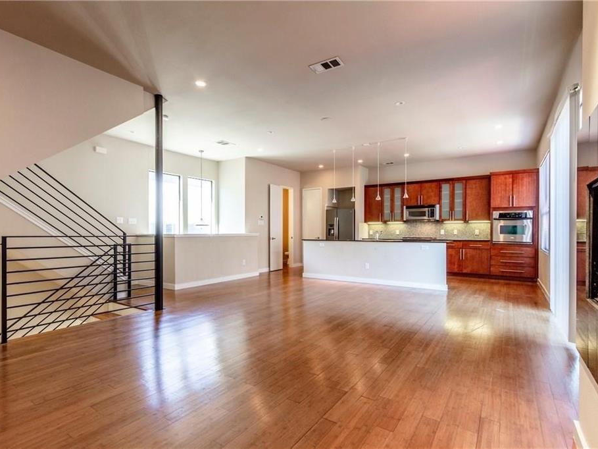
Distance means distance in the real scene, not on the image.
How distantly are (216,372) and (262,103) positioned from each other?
12.0 ft

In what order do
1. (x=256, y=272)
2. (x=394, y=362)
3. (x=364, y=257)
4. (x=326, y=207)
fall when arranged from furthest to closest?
(x=326, y=207) > (x=256, y=272) > (x=364, y=257) > (x=394, y=362)

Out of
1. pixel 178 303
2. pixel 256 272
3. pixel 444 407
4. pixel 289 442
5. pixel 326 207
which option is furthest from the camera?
pixel 326 207

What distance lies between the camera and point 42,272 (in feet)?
15.9

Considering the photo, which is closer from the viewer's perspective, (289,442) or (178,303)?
(289,442)

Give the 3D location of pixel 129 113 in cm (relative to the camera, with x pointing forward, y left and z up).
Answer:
(403, 225, 147)

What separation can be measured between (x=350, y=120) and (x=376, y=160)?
340 cm

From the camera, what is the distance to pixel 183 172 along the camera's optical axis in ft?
25.3

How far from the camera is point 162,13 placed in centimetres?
264

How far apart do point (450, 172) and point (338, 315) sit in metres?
6.05

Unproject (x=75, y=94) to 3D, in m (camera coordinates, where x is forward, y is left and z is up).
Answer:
(3.50, 2.57, 1.49)

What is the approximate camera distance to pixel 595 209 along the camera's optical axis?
1483 mm

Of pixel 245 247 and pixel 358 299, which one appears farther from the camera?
pixel 245 247

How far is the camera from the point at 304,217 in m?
9.96

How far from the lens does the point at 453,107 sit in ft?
15.3

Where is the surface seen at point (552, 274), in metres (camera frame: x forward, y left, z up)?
(4.29, -3.57, -0.70)

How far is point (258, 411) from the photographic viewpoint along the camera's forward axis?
196 centimetres

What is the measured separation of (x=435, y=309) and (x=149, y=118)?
553cm

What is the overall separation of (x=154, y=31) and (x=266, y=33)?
106 centimetres

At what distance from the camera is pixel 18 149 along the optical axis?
10.2 feet

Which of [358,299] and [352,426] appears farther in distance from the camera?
[358,299]

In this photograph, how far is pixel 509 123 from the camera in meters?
5.37

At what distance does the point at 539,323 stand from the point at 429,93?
3271 mm
